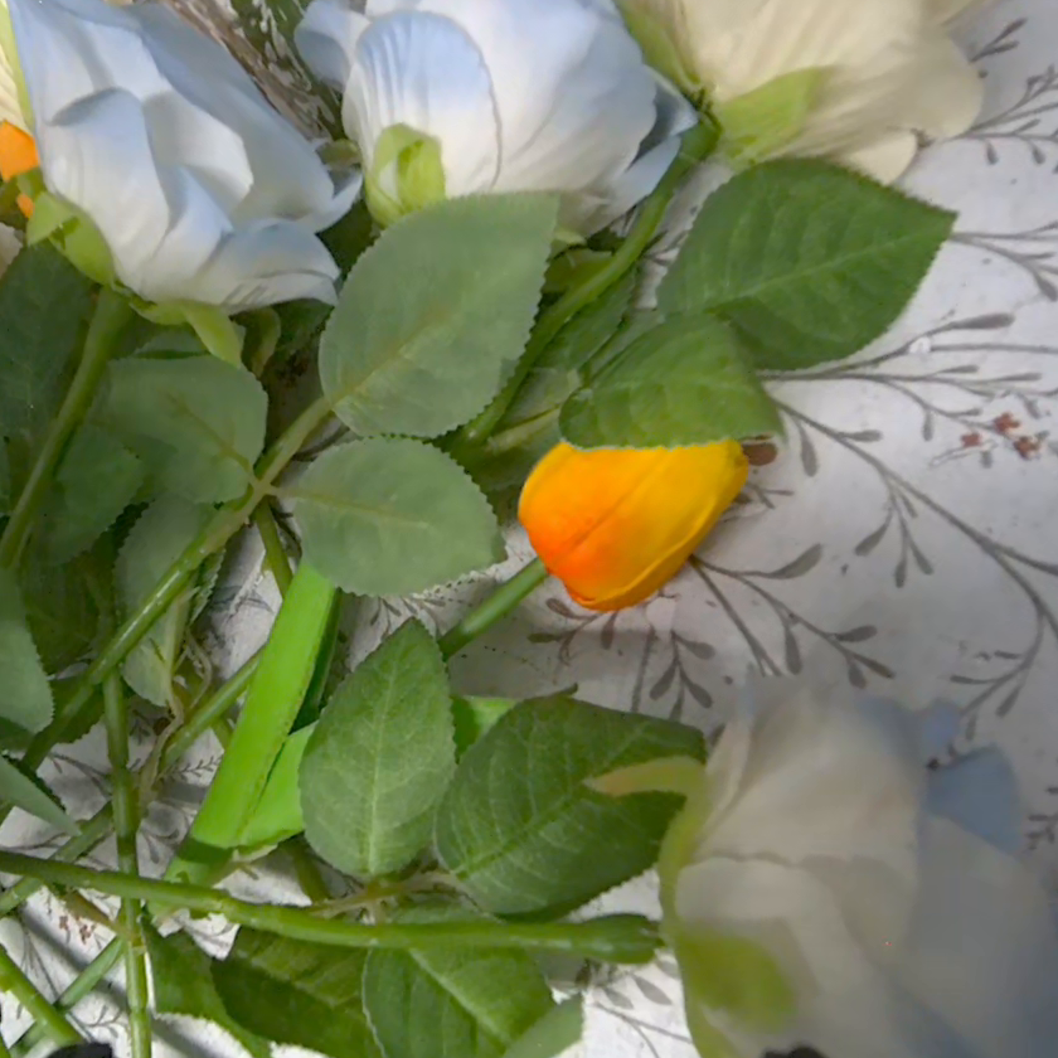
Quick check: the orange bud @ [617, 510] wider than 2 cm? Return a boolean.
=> True
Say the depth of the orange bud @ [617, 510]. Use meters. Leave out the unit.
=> 0.164
